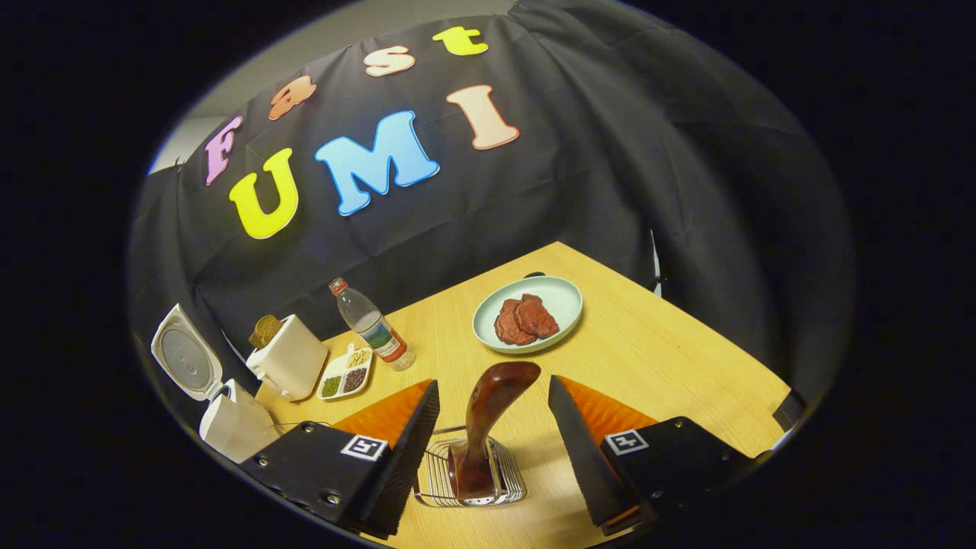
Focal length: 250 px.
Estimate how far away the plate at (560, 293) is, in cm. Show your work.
True span ~ 19.8 cm
Edge pixels: (476, 336), (581, 294)
Apparent span = sqrt((581 - 476)**2 + (336 - 294)**2) = 113 px
Distance = focal length * true span / apparent span = 250 * 19.8 / 113 = 43.8 cm
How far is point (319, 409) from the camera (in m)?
0.360
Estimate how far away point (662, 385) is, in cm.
20.5
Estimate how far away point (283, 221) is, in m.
0.620
